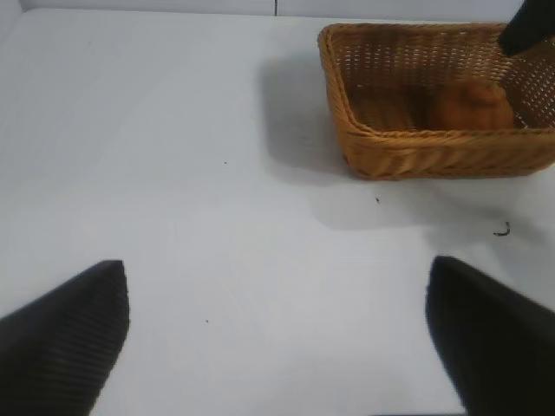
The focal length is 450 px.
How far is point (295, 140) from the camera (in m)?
0.51
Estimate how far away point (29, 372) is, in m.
0.08
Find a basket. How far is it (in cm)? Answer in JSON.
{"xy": [416, 156], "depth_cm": 42.7}
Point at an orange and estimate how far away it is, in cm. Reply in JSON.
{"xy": [472, 106], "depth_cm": 47.5}
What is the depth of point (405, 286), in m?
0.41
